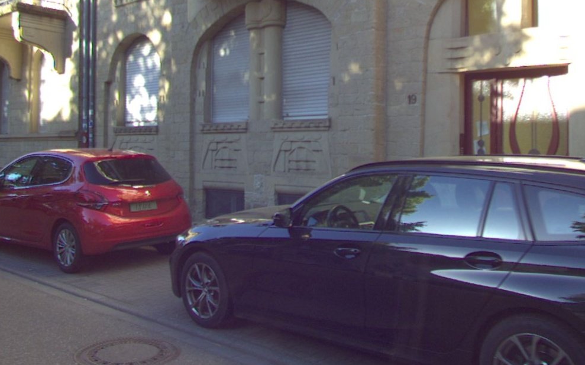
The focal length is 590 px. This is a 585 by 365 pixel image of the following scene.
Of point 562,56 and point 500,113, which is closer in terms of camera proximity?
point 562,56

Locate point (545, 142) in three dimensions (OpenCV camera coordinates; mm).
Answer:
(3162, -491, 7341)

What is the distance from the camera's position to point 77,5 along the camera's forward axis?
43.9 feet

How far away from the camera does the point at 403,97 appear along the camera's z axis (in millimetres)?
8125

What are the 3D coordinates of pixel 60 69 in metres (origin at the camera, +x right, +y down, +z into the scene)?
(-5.47, -2.60, 13.78)

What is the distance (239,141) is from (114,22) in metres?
5.03

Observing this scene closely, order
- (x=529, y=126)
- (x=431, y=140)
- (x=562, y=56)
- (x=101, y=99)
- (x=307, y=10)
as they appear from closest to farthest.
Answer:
(x=562, y=56) < (x=529, y=126) < (x=431, y=140) < (x=307, y=10) < (x=101, y=99)

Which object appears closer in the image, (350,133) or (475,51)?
(475,51)

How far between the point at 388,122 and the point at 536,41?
2210 millimetres

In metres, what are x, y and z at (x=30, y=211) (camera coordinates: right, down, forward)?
(-3.38, 0.35, 7.69)

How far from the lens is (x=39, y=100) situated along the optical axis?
595 inches

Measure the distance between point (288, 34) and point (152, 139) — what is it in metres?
4.21

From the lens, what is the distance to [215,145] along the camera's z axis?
10.5m

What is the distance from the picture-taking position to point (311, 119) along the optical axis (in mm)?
9264

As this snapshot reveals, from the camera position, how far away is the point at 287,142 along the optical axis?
9.31 metres

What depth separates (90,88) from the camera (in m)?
13.5

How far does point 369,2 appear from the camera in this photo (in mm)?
8111

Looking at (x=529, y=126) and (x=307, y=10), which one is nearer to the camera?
(x=529, y=126)

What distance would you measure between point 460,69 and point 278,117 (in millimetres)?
3107

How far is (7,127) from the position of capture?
52.2 feet

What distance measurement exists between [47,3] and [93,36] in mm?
1372

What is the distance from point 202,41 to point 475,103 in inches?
202

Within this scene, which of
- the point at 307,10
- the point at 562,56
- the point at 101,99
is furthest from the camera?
the point at 101,99
